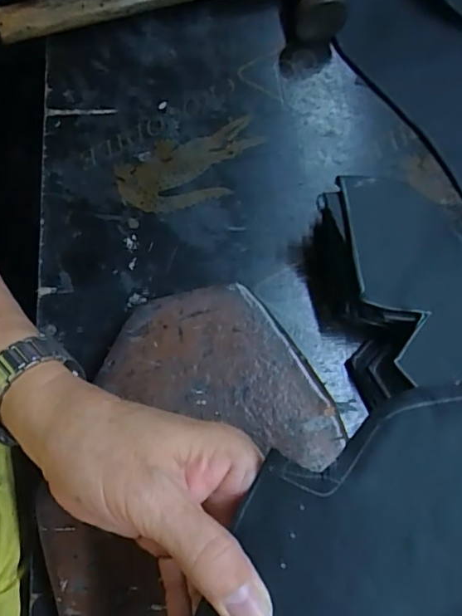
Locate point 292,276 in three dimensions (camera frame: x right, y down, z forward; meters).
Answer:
(0.035, -0.018, 0.348)

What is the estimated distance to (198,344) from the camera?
0.302 m

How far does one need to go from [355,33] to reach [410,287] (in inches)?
8.03

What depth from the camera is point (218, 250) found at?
1.135 feet

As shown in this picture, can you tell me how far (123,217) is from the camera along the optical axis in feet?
1.128

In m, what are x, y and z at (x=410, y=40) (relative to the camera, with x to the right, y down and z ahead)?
(0.117, -0.182, 0.402)

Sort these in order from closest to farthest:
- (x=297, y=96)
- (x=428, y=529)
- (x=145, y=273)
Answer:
(x=428, y=529) → (x=145, y=273) → (x=297, y=96)

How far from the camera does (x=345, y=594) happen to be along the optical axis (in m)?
0.178

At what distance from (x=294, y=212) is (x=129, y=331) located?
14.1 cm

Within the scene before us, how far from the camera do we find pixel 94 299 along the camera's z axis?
0.322 metres

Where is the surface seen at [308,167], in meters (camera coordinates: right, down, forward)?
(0.047, -0.093, 0.374)

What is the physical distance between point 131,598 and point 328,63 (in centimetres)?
37.5

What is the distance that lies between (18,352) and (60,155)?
180 mm

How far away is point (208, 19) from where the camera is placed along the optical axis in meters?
0.400

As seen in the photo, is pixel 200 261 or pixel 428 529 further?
pixel 200 261

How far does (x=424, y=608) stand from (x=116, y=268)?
0.797ft

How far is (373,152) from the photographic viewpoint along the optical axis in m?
0.384

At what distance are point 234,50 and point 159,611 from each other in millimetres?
371

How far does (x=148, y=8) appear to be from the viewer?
0.391m

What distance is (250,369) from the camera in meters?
0.300

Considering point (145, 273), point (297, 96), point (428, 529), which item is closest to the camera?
point (428, 529)
